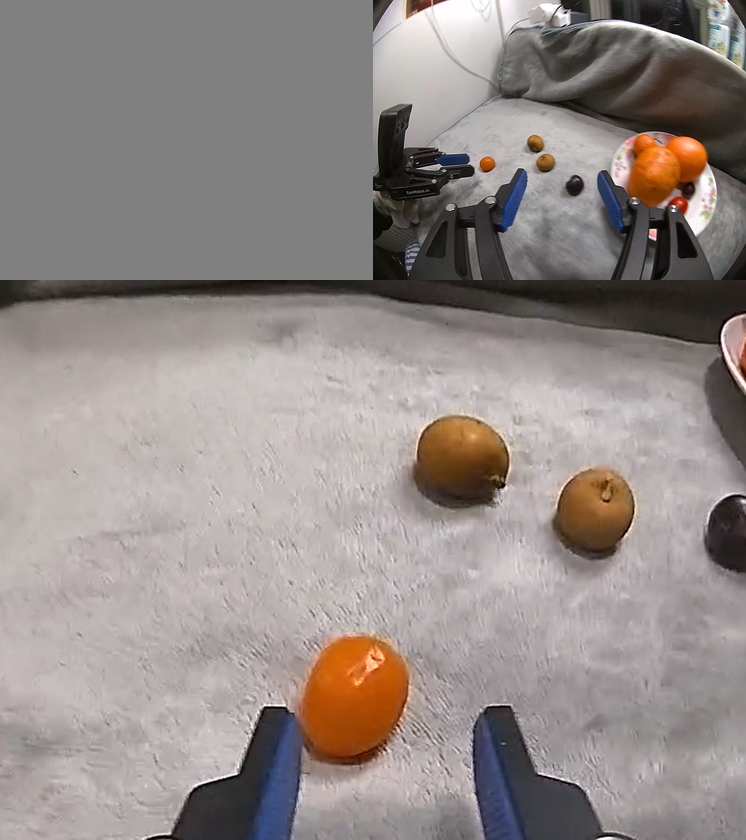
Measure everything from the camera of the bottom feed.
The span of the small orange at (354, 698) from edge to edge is 2.4cm.
